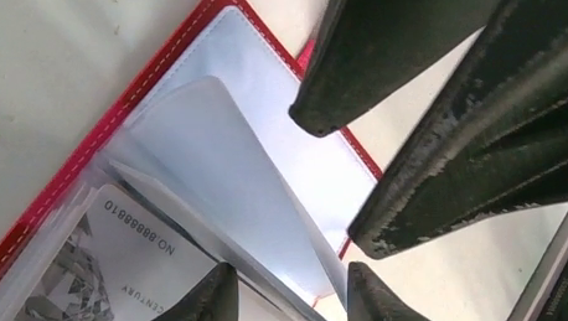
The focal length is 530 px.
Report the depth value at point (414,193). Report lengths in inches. Roughly 3.9 in from the viewpoint.
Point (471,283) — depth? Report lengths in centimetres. Depth: 27.9 cm.
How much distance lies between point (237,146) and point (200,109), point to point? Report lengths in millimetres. I'd say 18 mm.
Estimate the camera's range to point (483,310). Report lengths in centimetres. That's 28.5 cm.
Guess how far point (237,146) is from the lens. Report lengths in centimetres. The camera is 18.5 cm from point (237,146).
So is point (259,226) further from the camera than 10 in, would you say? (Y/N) N.
